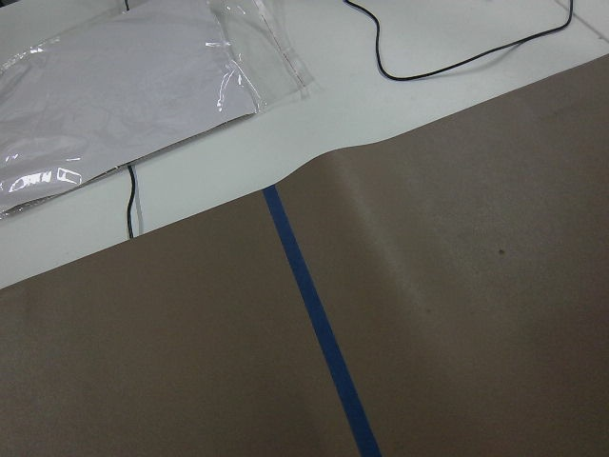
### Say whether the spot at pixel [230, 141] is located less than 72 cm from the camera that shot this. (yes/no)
Yes

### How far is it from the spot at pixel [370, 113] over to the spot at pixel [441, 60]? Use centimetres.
11.4 cm

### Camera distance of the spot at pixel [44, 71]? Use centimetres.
62.8 cm

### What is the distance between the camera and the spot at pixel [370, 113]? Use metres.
0.497 m

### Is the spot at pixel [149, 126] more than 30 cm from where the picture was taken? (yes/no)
Yes

